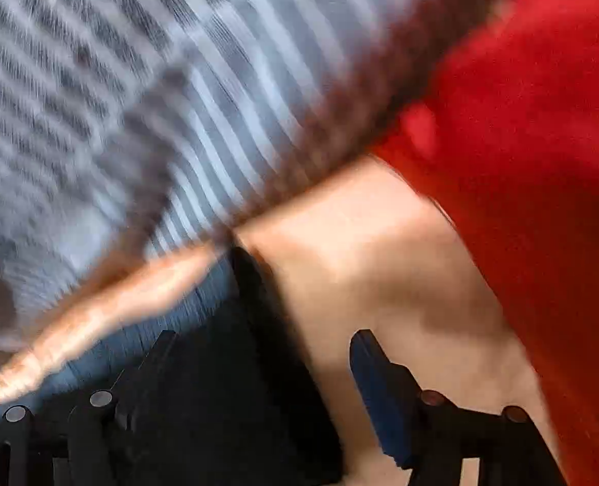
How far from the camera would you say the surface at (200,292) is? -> 8.3 in.
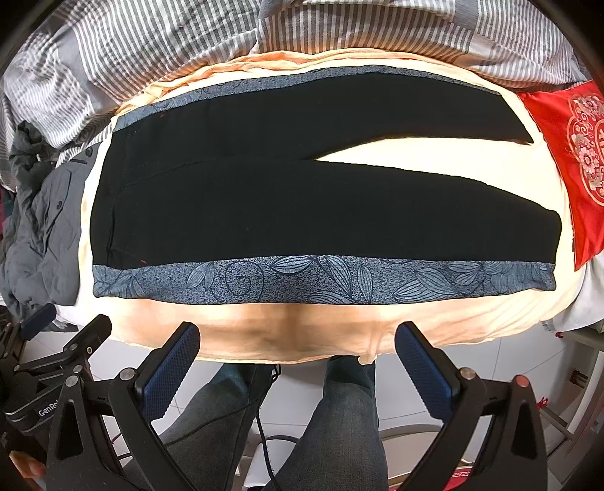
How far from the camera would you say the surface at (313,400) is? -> 31.1 in.
